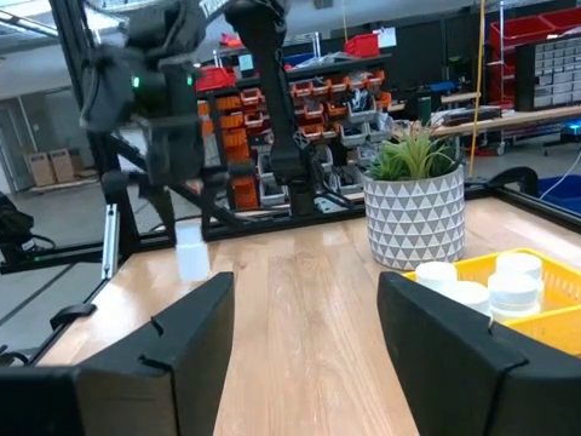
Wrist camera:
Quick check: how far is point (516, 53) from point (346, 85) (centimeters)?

I'd say 119.8 centimeters.

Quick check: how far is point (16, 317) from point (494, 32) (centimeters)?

I'd say 512.6 centimeters.

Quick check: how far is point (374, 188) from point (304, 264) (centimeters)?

I'd say 16.3 centimeters.

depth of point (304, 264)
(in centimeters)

60.7 centimeters or so.

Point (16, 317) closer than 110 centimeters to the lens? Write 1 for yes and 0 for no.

0

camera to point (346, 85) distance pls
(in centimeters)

Somewhere near 215.8 centimeters.

